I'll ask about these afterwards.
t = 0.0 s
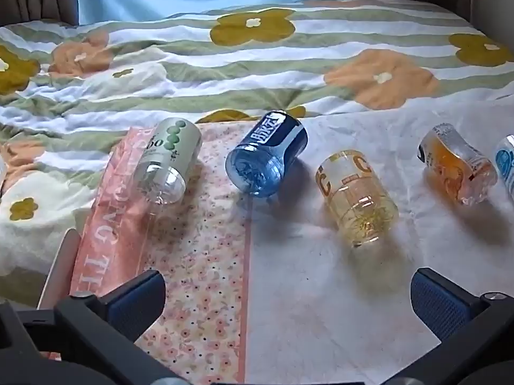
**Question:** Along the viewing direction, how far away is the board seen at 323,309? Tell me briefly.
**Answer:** 13.3 inches from the camera.

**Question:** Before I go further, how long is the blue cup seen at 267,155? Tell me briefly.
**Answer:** My estimate is 3.9 inches.

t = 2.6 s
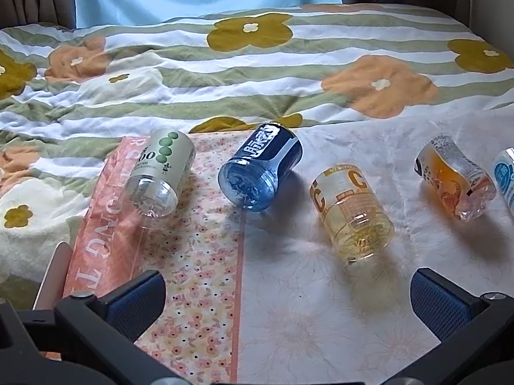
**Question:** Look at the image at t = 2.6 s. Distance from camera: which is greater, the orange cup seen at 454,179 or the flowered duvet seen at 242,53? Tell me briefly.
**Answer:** Farther: the flowered duvet

